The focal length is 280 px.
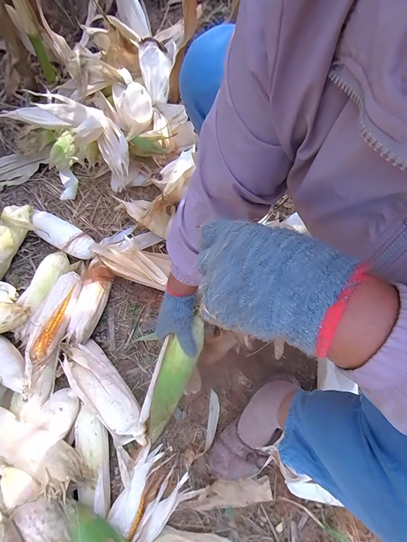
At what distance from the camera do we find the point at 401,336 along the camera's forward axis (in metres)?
0.161

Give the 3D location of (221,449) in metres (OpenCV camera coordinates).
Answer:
(0.035, 0.359, 0.568)

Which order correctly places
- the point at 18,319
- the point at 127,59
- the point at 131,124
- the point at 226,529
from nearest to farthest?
the point at 226,529, the point at 18,319, the point at 131,124, the point at 127,59

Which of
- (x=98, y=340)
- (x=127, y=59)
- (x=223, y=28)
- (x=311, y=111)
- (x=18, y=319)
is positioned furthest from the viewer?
(x=127, y=59)

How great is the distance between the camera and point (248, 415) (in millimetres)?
563

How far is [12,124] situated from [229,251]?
42.31 inches

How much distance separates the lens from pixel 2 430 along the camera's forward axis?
50.3cm

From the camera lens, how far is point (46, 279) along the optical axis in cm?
67.6

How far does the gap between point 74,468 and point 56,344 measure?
0.766 ft

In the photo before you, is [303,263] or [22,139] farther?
[22,139]

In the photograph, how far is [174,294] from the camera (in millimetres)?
513

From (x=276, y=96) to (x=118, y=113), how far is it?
0.740m

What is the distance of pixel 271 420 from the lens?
1.766 feet

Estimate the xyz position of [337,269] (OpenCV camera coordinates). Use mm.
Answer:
(86, -1, 181)

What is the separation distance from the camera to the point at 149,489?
551 mm

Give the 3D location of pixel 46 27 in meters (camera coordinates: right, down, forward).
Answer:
(-0.440, -0.682, 0.793)

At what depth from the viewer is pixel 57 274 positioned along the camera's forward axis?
0.690 meters

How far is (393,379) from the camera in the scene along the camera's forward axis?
0.166m

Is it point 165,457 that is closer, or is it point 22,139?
point 165,457

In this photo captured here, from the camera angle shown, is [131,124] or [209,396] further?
[131,124]

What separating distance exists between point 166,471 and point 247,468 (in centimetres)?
16.1

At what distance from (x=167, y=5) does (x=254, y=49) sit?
4.578 feet

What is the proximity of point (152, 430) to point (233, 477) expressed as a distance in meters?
0.184
